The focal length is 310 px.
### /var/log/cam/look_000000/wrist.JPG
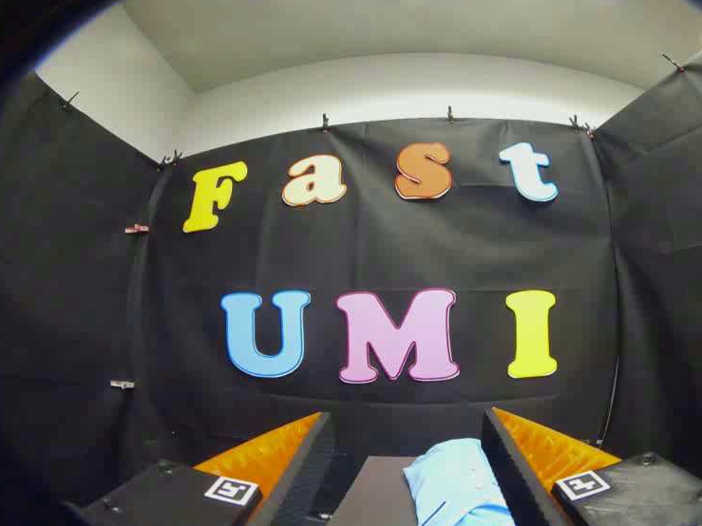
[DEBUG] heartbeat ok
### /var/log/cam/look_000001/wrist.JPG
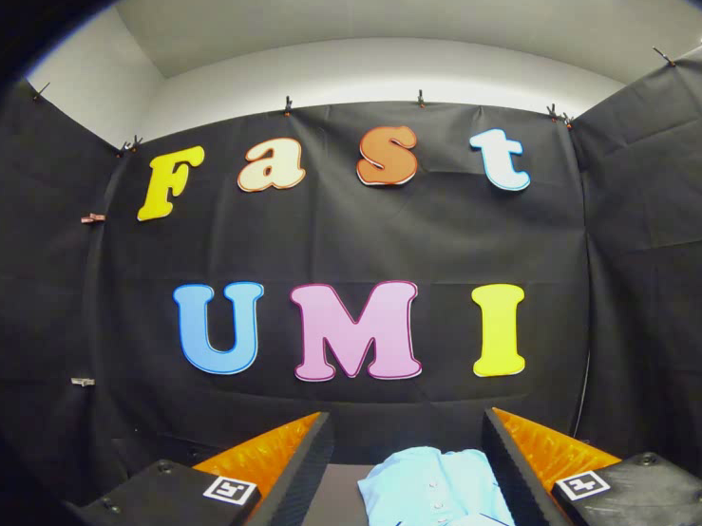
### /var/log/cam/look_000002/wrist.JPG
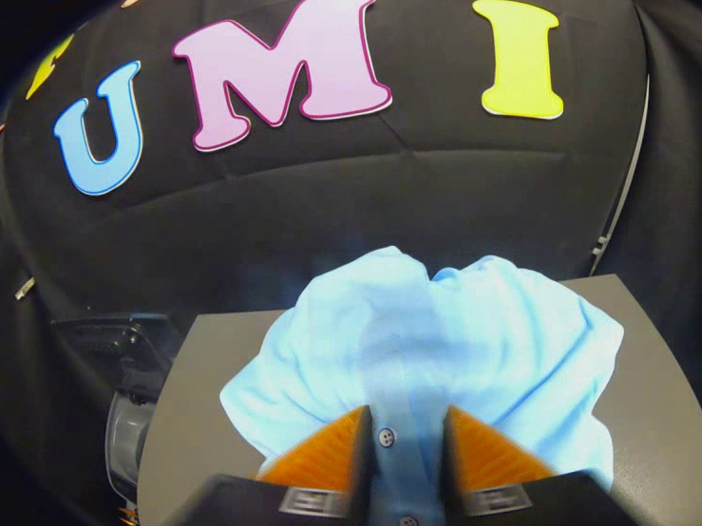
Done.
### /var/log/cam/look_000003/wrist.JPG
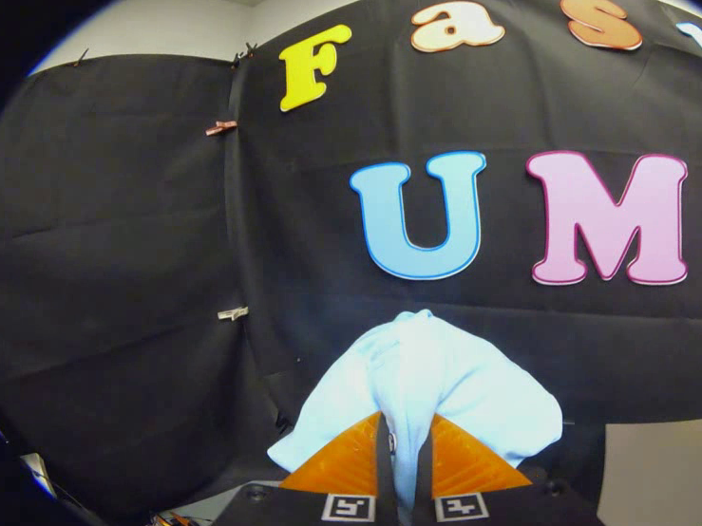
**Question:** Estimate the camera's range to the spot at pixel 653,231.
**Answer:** 16 inches

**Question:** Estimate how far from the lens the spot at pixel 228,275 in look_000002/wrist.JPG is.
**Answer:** 26 inches

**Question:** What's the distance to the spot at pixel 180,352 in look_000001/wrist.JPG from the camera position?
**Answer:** 34 inches

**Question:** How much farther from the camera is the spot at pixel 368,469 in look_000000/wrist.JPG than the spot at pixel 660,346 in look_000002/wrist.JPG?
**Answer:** 12 inches

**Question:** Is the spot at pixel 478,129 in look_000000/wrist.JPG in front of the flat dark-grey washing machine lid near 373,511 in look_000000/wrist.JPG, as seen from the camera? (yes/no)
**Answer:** No

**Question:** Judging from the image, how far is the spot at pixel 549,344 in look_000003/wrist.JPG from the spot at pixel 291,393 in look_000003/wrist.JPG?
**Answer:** 36 inches

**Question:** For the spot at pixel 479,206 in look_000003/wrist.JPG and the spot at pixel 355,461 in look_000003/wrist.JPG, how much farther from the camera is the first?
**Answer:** 21 inches

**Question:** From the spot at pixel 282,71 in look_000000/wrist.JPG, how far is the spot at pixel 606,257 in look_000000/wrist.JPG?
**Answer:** 77 inches

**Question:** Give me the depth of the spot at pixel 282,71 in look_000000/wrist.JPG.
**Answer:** 59 inches

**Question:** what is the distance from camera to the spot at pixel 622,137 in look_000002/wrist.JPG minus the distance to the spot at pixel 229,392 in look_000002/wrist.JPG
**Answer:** 9 inches

